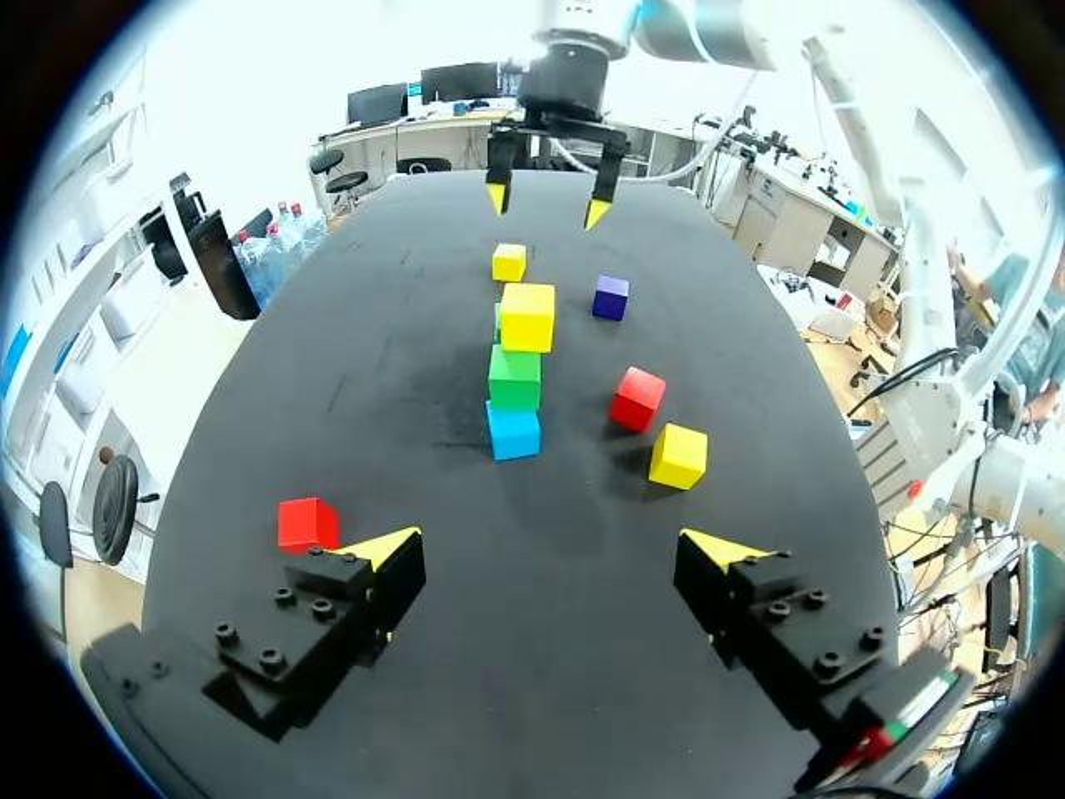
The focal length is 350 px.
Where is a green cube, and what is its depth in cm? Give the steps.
Position in the image: (511, 370)
Edges: (515, 352), (515, 410)
Size in the image = 410 - 352 = 58 px
True size: about 3.5 cm
Depth = focal length * true size / size in the image = 350 * 3.5 / 58 = 21.1 cm
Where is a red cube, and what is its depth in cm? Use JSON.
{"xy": [638, 398], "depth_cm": 23.6}
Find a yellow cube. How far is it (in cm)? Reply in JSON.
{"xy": [683, 450], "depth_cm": 21.4}
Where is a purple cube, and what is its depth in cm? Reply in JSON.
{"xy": [611, 290], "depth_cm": 31.0}
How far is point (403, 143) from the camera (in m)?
2.271
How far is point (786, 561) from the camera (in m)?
0.065
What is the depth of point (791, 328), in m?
0.360
